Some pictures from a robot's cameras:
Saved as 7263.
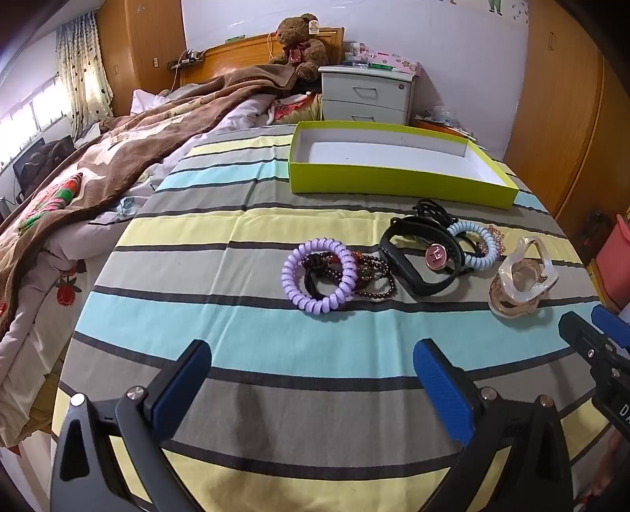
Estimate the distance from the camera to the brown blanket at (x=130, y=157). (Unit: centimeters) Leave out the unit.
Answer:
47.7
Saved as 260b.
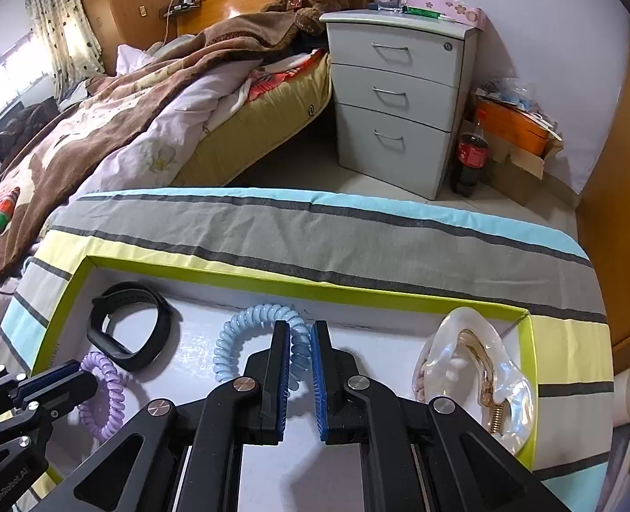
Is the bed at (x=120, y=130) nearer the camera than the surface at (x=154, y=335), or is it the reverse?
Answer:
surface at (x=154, y=335)
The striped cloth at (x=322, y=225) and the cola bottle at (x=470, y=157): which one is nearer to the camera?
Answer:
striped cloth
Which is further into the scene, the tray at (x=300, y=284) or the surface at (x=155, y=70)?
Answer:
surface at (x=155, y=70)
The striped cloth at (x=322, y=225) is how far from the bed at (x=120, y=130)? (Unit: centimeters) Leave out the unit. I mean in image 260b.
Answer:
67.6
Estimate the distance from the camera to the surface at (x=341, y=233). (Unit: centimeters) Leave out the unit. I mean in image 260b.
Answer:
18.0
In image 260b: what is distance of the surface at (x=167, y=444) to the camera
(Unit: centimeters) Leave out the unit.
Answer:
5.0
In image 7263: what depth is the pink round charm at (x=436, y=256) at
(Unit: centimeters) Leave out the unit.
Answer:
17.0
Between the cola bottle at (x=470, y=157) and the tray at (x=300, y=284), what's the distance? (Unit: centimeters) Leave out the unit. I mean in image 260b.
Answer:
86.3
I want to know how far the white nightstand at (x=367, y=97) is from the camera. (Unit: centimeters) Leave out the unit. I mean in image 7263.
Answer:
81.8
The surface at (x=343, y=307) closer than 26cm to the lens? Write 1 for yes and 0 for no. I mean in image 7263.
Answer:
1
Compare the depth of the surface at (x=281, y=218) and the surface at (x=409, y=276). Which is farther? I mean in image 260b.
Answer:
surface at (x=281, y=218)
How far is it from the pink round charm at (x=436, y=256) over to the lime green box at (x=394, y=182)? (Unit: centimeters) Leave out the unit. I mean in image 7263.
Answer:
9.2
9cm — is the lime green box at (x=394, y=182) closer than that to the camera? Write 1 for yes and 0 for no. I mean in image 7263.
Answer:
0
